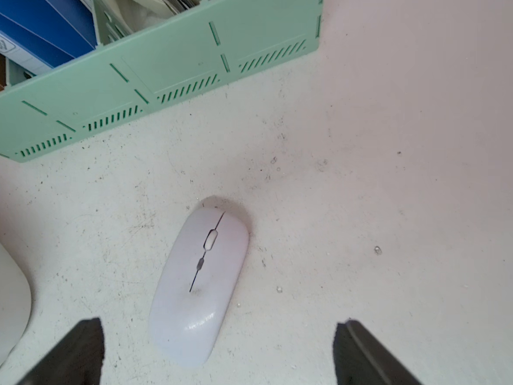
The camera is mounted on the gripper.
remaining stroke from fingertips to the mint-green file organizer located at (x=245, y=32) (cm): 18.5
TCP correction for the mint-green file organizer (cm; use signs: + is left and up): -1.4, +7.7
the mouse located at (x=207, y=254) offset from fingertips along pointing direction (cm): 11.1
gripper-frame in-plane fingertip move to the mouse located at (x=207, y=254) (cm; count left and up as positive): +1.4, -6.4
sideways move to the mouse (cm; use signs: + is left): +1.4
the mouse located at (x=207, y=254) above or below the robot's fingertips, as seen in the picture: above
